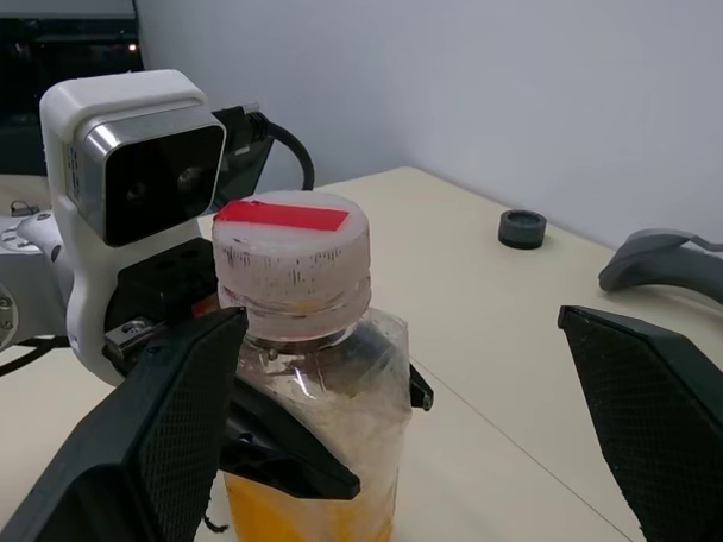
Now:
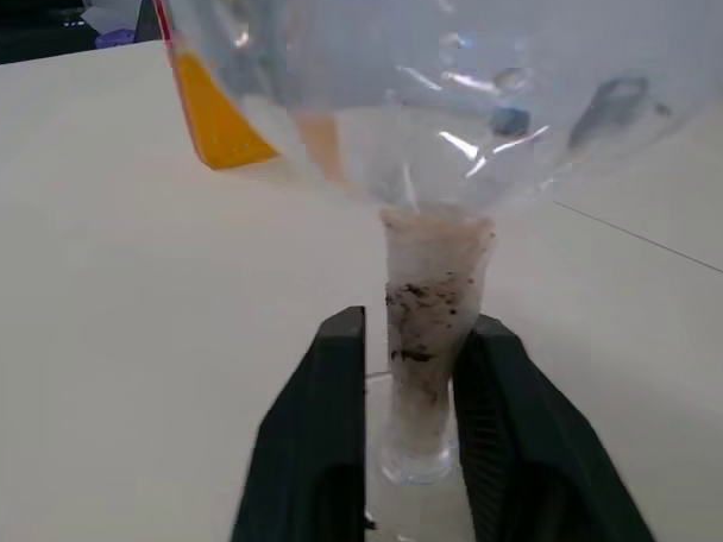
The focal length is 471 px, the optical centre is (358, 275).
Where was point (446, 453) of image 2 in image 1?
out of view
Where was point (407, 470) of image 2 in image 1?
out of view
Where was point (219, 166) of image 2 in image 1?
hidden
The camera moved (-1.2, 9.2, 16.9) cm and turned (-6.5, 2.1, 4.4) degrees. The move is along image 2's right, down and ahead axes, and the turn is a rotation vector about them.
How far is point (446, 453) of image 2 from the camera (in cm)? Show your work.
In image 1: out of view, so can't triangulate
Estimated depth: about 10.1 cm
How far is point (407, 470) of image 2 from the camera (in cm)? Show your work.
In image 1: out of view, so can't triangulate
Estimated depth: about 10.2 cm
